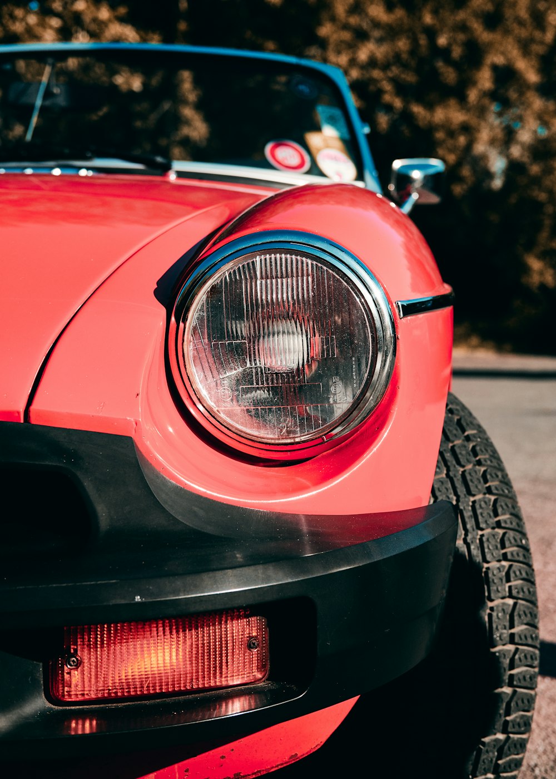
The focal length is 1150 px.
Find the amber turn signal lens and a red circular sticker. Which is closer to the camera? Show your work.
Amber turn signal lens: pixel (160, 656), depth ≈ 103.7 cm
Red circular sticker: pixel (287, 156), depth ≈ 182.7 cm
Comparison: 103.7 < 182.7
Closer to the camera: amber turn signal lens
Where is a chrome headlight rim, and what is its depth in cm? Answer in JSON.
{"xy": [336, 265], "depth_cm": 110.0}
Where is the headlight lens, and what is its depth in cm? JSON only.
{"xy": [284, 343], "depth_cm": 110.0}
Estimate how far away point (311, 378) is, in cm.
110.1
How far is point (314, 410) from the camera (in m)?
1.105
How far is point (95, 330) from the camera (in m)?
1.089
